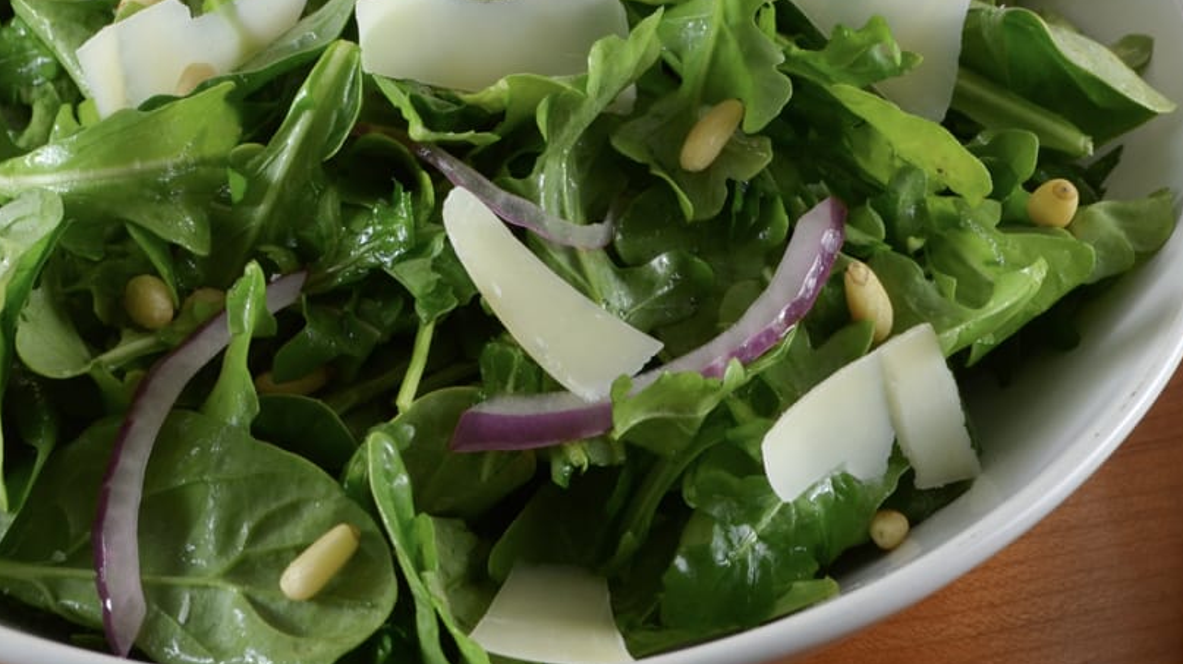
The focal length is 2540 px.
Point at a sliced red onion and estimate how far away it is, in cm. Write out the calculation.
Pixel: (707, 358)
Endpoints: (455, 452), (840, 248)
Apparent size = √((840 - 455)² + (452 - 248)²) = 436 px
Physical size ≈ 7.0 cm
Distance from the camera = focal length × physical size / apparent size = 2540 × 7.0 / 436 = 40.8 cm
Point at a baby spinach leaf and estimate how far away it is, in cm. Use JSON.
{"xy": [194, 553], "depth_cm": 40.3}
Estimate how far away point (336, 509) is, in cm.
40.1
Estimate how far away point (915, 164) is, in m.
0.437
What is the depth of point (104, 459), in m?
0.413
